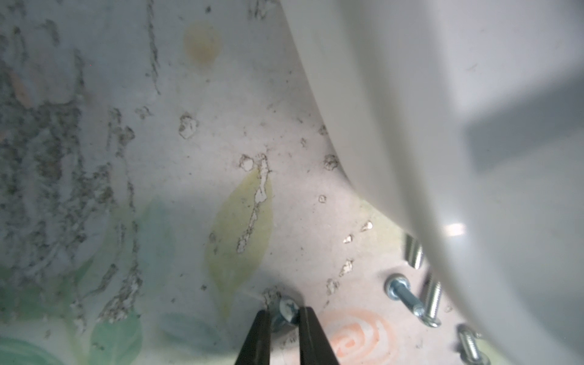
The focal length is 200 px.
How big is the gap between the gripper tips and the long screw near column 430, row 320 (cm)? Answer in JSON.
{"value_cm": 7.5}
